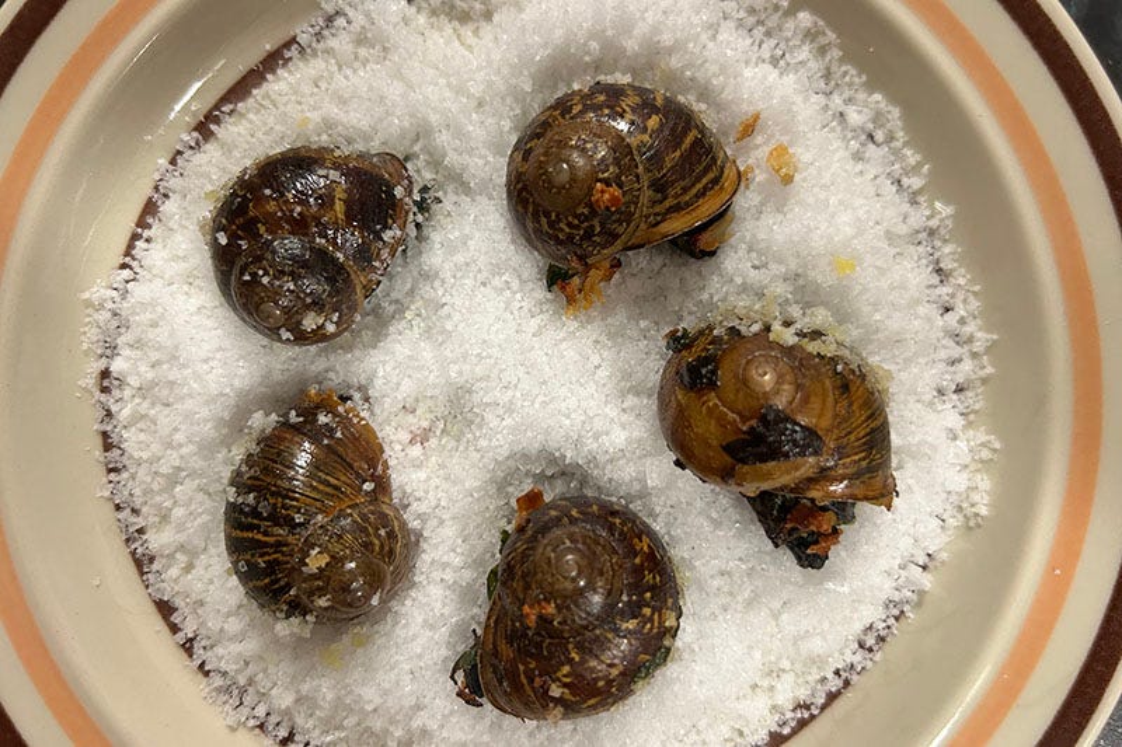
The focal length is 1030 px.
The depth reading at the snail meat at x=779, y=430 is 5.0 inches.
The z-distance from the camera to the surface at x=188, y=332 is 5.9 inches.
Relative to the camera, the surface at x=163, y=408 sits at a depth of 5.9 inches.
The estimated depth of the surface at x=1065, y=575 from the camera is 5.6 inches.
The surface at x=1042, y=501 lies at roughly 5.7 inches from the camera.
